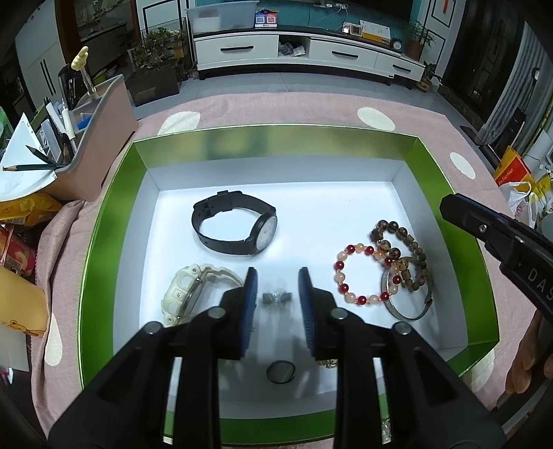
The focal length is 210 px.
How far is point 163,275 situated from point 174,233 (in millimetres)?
41

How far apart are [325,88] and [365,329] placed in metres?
1.606

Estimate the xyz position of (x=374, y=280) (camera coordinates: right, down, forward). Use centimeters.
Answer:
(8.6, 5.4, 16.8)

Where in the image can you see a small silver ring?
(276,297)

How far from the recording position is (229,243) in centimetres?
15.5

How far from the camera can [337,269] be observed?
6.71 inches

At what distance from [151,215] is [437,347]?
0.309 m

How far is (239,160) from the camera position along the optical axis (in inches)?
7.24

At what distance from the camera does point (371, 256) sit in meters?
0.180

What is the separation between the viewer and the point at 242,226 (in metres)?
0.190

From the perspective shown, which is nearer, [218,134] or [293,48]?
[218,134]

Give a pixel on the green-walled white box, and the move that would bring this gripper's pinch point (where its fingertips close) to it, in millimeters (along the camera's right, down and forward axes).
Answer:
(114,193), offset (-122, -54, -6)

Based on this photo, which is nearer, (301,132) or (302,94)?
(301,132)

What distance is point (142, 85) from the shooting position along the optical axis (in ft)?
3.432

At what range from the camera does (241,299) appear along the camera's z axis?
0.300 ft

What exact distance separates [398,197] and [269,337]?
0.655 ft

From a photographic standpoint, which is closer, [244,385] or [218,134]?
[244,385]

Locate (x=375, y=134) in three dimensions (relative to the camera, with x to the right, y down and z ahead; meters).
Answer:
(0.090, -0.077, 0.167)

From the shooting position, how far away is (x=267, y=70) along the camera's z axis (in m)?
1.352
